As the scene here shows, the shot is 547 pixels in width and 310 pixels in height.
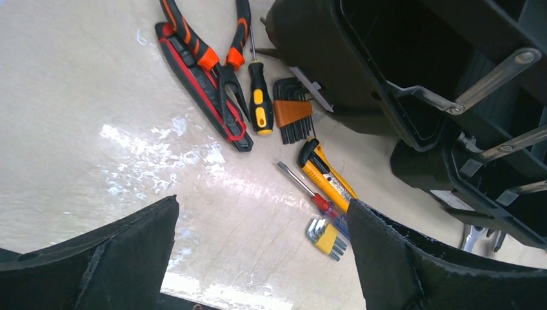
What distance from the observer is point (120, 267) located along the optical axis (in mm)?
90

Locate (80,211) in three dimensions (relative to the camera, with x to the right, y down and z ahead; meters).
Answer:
(-0.187, 0.051, 0.260)

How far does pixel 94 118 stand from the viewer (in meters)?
0.269

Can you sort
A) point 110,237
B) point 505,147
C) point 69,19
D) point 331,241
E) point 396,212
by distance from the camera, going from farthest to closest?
point 396,212, point 331,241, point 69,19, point 505,147, point 110,237

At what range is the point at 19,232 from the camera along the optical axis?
0.798ft

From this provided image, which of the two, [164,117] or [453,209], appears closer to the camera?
[164,117]

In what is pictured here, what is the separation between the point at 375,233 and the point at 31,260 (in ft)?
0.343

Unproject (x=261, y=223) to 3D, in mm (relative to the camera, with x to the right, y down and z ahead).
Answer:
(-19, 77, 322)

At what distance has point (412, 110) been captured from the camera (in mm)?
255

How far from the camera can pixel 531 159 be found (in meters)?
0.244

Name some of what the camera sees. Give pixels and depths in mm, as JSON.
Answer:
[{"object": "red knife", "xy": [200, 84], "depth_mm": 295}]

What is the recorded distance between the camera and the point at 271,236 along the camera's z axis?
0.325 meters

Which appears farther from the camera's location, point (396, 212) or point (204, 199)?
point (396, 212)

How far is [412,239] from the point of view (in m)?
0.089

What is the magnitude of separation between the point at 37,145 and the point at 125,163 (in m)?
0.075

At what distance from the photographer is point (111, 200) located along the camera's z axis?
27.0 cm

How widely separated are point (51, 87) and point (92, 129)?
2.02 inches

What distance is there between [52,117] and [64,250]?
24.4 centimetres
